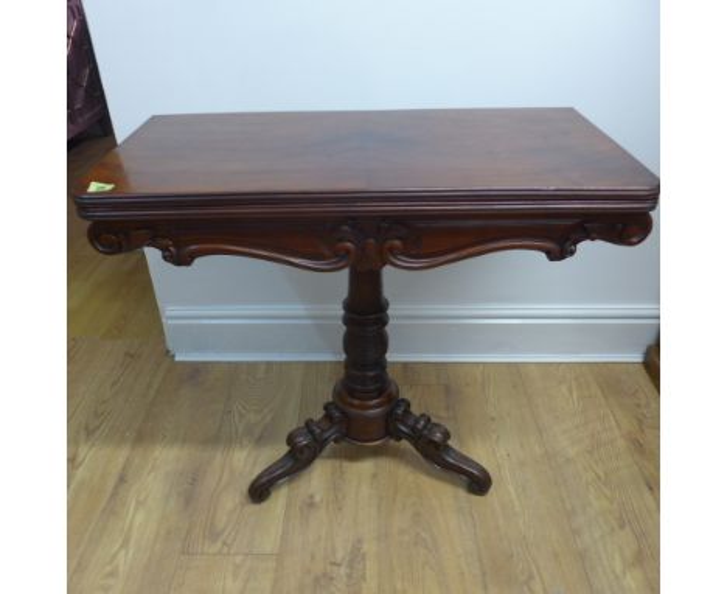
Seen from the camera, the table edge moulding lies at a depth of 133 cm.
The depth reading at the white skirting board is 204 cm.
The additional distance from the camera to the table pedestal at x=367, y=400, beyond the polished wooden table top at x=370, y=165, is 32 cm.
